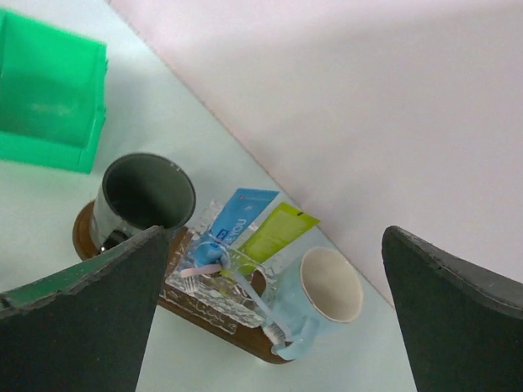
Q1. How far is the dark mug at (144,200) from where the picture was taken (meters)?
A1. 0.408 meters

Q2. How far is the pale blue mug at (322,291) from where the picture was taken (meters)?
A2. 0.398 meters

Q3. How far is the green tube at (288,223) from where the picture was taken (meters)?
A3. 0.355 meters

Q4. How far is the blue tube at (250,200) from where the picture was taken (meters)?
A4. 0.336 meters

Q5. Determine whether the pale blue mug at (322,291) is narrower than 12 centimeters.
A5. yes

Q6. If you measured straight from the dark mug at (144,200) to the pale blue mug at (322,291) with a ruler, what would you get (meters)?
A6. 0.224 meters

